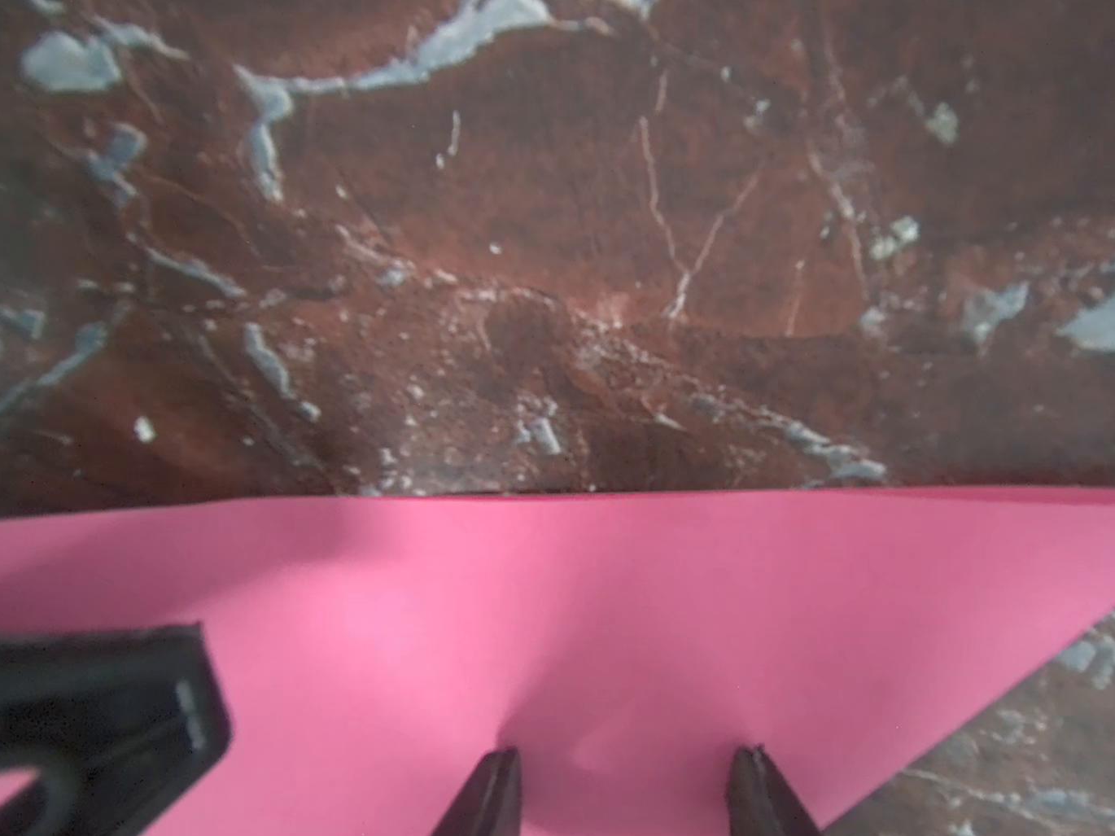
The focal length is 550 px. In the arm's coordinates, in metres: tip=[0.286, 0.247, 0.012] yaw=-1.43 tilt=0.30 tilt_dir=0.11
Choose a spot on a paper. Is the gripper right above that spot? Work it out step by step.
Paper: pixel (627, 635)
Where the gripper would land: (624, 778)
Error right in the picture: about 0.001 m
Error up in the picture: about 0.025 m
Picture right, in the arm's axes = (cos(yaw), sin(yaw)) = (cos(-1.43), sin(-1.43)) = (0.140, -0.990)
Picture up, in the arm's axes = (-sin(yaw), cos(yaw)) = (0.990, 0.140)
Move = error right * picture right + error up * picture up = 0.001 * (0.140, -0.990) + 0.025 * (0.990, 0.140) = (0.025, 0.003) m
Goal = tip + move = (0.286, 0.247) + (0.025, 0.003) = (0.311, 0.250) m
Length of the move = sqrt(0.025^2 + 0.003^2) = 0.025 m
Lined up (within 0.02 m)? 0.025 >= 0.02, so no
